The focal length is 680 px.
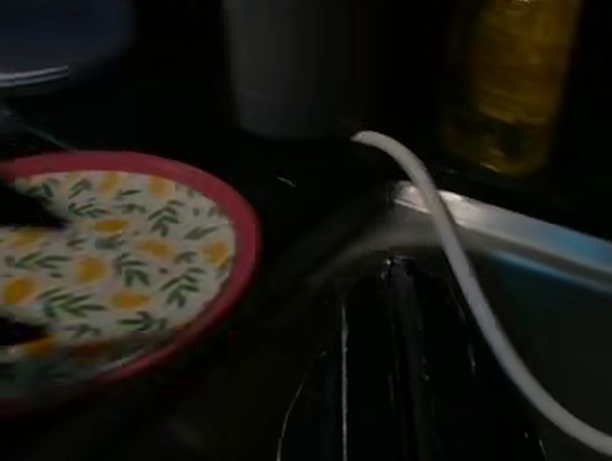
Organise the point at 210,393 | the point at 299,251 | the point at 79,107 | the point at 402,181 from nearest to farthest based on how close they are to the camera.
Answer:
1. the point at 210,393
2. the point at 299,251
3. the point at 402,181
4. the point at 79,107

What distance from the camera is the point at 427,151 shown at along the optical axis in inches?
18.72

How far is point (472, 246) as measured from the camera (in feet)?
1.421

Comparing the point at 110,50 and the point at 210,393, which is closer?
the point at 210,393

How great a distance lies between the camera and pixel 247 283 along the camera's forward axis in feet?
1.040

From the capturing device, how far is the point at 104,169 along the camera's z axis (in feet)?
1.384

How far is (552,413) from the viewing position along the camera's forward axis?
1.316ft

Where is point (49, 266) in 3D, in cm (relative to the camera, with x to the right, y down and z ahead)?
(-12.9, 1.7, 34.6)

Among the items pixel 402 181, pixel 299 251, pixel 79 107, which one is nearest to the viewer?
pixel 299 251

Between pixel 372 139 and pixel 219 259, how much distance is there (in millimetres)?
176

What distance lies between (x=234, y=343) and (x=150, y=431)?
63mm

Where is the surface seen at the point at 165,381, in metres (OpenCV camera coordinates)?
(-0.066, 0.070, 0.326)

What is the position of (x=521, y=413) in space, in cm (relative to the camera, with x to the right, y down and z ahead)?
(2.4, 2.0, 7.6)

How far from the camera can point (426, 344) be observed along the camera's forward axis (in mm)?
81

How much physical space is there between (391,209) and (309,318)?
102 mm

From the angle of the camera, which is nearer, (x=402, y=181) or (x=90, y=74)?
(x=402, y=181)

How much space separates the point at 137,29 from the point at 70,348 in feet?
1.370

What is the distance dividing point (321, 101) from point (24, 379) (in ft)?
0.871

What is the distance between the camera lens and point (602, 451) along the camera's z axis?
393 mm

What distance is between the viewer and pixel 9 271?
0.345 m

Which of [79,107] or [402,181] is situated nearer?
[402,181]

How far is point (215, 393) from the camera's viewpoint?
354mm

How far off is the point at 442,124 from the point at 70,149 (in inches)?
10.40
